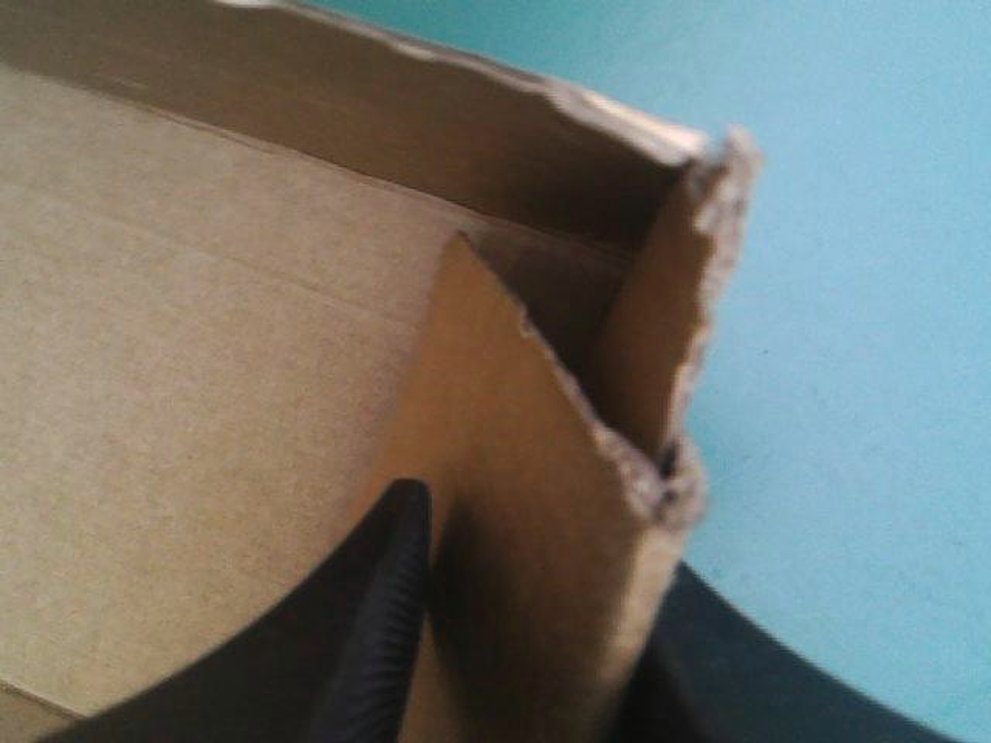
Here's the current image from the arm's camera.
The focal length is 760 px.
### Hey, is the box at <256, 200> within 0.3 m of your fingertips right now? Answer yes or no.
yes

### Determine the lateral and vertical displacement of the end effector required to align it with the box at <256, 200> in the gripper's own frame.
left: 0.064 m, up: 0.035 m

